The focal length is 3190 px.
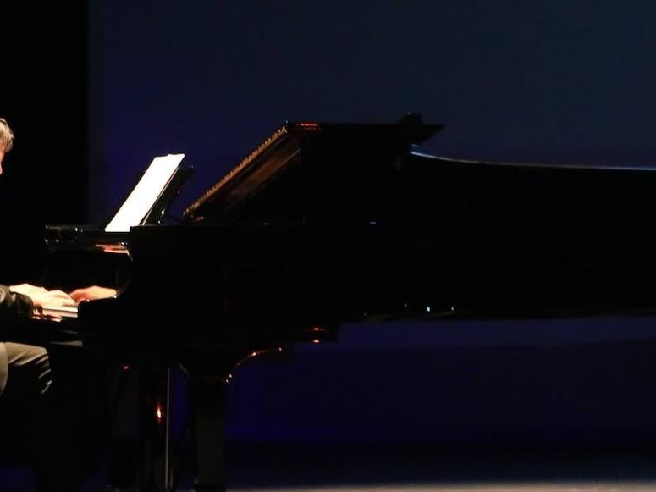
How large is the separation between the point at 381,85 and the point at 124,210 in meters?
4.94

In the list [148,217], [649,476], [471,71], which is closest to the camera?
[148,217]

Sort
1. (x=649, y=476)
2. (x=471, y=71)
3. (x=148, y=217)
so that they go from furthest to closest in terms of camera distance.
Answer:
(x=471, y=71), (x=649, y=476), (x=148, y=217)

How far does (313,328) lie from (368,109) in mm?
5888

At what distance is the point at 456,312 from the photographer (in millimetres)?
8527

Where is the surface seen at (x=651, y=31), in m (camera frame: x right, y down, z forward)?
(1.41, -0.93, 13.91)

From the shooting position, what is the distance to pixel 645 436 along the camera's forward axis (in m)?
14.0

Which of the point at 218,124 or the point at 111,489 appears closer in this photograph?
the point at 111,489

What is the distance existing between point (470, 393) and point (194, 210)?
5.26 metres

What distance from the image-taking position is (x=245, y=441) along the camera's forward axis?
14342 millimetres

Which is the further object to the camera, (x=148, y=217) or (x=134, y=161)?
(x=134, y=161)

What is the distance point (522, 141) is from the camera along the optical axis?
549 inches

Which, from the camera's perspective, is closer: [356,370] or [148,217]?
[148,217]

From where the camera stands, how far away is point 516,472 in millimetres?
12123

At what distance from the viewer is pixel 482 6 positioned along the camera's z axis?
14086 millimetres

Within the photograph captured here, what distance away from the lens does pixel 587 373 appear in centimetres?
1409

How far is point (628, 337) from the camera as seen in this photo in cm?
1404

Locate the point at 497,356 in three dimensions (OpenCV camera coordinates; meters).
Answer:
(0.75, 0.49, 14.18)

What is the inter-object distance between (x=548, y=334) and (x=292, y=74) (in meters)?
1.62

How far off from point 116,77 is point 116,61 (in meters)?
0.07

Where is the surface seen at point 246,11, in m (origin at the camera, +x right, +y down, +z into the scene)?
(-0.36, -1.05, 14.23)

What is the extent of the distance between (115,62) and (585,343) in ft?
8.01

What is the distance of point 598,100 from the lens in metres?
13.9
